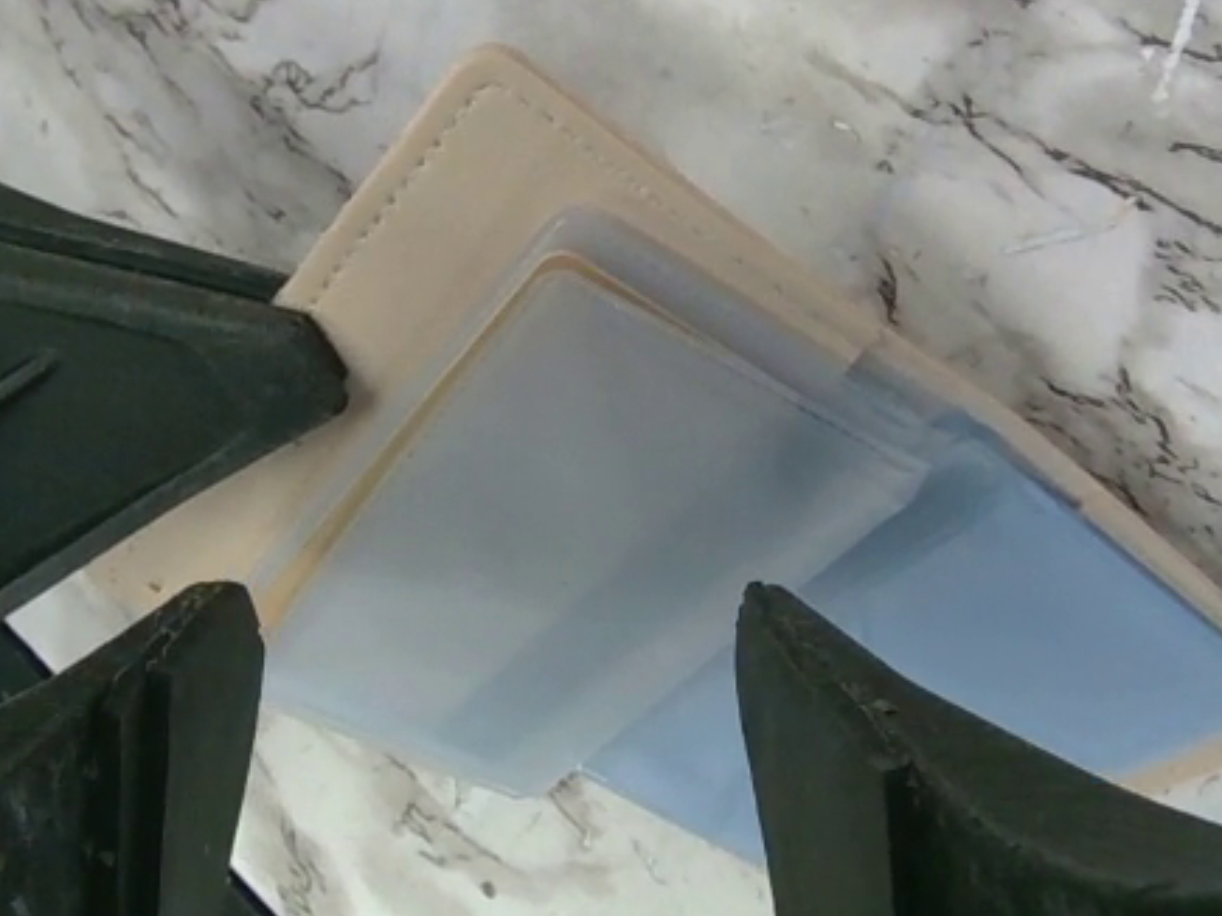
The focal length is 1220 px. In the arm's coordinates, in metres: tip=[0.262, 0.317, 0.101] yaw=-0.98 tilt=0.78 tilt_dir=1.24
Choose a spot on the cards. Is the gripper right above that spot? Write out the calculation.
Cards: at (591, 518)
Going straight down, the gripper lands at: (547, 573)
Gap right in the picture ≈ 0.006 m
Gap up in the picture ≈ 0.009 m
Picture right, in the arm's axes = (cos(yaw), sin(yaw)) = (cos(-0.98), sin(-0.98)) = (0.557, -0.830)
Picture up, in the arm's axes = (-sin(yaw), cos(yaw)) = (0.830, 0.557)
Move = gap right * picture right + gap up * picture up = 0.006 * (0.557, -0.830) + 0.009 * (0.830, 0.557) = (0.011, 0.000) m
Target = tip + move = (0.262, 0.317) + (0.011, 0.000) = (0.273, 0.317) m
Length of the move = sqrt(0.011^2 + 0.000^2) = 0.011 m
Lined up (within 0.02 m)? 0.011 < 0.02, so yes
